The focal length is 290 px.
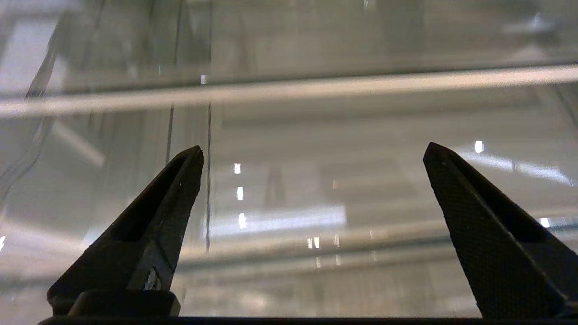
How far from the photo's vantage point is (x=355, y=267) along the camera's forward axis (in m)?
0.271

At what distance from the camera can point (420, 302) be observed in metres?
0.259

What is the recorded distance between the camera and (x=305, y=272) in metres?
0.269

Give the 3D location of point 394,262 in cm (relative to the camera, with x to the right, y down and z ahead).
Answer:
(10.0, 9.6, 27.3)

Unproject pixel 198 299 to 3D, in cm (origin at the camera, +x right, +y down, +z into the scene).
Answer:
(-8.0, 12.4, 25.6)

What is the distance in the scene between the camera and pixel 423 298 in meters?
0.261

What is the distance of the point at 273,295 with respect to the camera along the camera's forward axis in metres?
0.260

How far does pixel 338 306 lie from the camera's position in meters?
0.257

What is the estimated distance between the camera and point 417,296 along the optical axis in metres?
0.261

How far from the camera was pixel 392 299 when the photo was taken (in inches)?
10.24

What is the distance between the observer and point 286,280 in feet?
0.870
